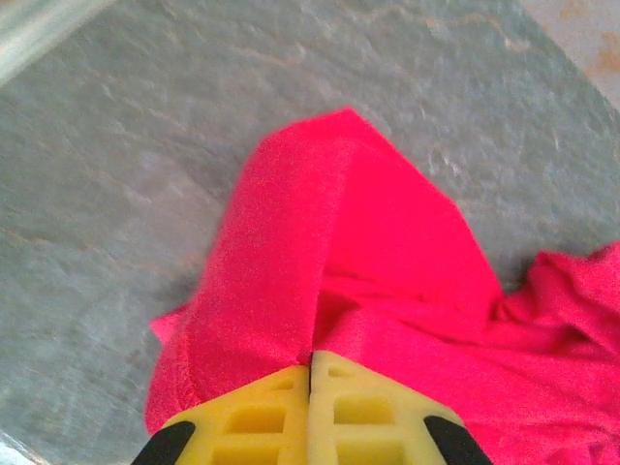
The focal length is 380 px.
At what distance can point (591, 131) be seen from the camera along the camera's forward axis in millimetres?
413

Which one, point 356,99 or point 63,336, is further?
point 356,99

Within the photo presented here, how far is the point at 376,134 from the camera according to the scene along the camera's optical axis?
12.26 inches

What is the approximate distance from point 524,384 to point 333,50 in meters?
0.306

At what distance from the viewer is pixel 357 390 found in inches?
2.86

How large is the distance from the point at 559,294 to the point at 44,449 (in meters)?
0.377

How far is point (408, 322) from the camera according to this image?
27.5 centimetres

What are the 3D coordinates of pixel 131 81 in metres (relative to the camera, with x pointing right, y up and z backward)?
(-0.127, 0.110, -0.275)

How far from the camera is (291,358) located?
200mm

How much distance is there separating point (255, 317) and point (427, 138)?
0.237 m

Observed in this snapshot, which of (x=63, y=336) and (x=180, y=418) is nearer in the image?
(x=180, y=418)

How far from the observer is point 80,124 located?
0.261 m

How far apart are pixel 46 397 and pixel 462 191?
1.163 ft

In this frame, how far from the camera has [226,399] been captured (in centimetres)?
7.1

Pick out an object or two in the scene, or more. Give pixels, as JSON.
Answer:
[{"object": "red t-shirt", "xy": [329, 252]}]

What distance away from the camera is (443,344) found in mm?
270

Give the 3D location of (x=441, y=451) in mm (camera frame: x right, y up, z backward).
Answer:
(20, -31, -54)

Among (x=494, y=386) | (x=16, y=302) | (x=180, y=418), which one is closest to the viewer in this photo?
(x=180, y=418)
